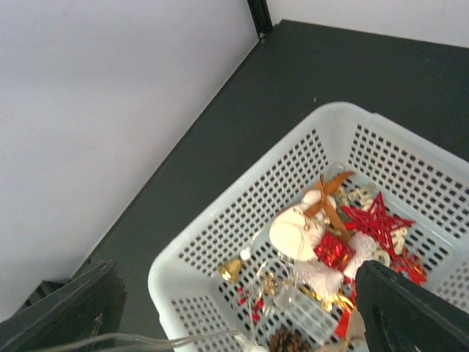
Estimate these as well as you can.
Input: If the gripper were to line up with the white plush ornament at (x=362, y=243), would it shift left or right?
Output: My answer: right.
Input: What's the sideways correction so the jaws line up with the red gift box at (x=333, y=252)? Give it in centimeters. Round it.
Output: Estimate: 12 centimeters to the right.
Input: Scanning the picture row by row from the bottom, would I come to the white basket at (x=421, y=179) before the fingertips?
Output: No.
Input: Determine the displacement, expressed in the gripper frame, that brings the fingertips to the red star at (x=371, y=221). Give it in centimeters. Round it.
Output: Using the gripper's own axes, the move from the fingertips to the red star at (x=371, y=221) is 18 centimeters to the right, 15 centimeters down and 25 centimeters forward.
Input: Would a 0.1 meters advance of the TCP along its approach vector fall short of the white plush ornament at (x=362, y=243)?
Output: yes
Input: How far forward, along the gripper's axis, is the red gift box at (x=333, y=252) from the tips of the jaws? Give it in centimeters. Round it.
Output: Around 20 centimeters forward.
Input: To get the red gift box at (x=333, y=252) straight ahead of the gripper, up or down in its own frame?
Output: In gripper coordinates, pointing straight at the red gift box at (x=333, y=252) requires the gripper to move down.
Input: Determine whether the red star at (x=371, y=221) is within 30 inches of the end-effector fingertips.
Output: yes
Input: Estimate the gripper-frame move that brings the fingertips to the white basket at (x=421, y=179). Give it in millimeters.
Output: Move the gripper 214 millimeters to the right, 76 millimeters down and 230 millimeters forward.
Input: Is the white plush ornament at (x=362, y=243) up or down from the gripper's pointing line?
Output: You'd move down.
